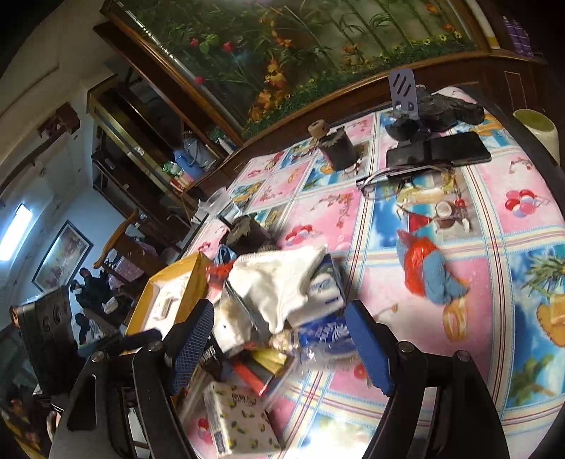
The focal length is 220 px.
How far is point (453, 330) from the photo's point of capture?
0.114m

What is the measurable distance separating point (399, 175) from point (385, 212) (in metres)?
0.069

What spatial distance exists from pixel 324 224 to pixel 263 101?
4.238 ft

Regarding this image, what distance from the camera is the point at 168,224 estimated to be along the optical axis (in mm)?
3425

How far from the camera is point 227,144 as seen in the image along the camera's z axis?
1589mm

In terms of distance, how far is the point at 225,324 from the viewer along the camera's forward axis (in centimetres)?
18.0

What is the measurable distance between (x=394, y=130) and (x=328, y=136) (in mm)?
121

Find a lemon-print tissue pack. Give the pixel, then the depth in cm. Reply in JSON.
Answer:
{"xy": [243, 423], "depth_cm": 13.1}

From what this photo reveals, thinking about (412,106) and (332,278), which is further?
(412,106)

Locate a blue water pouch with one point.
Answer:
[324,335]

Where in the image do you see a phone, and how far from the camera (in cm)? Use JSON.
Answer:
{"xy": [438, 148], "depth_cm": 22.2}

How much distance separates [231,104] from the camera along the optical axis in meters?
1.350

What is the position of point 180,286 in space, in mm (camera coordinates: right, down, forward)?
(-189, 82, 381)

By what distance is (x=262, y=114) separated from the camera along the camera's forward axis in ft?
4.283

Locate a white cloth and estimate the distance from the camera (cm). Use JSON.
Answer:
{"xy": [279, 282], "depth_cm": 22.3}

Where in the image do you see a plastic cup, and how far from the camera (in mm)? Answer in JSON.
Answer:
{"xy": [215, 201], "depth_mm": 490}

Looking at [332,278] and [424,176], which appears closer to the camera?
[332,278]

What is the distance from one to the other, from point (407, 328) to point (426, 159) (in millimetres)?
216

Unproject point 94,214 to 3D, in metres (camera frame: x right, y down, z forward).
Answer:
(-4.316, -0.702, 3.688)

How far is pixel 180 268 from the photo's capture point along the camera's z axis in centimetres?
47.0

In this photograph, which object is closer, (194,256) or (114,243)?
(194,256)

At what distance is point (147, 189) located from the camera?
135.96 inches
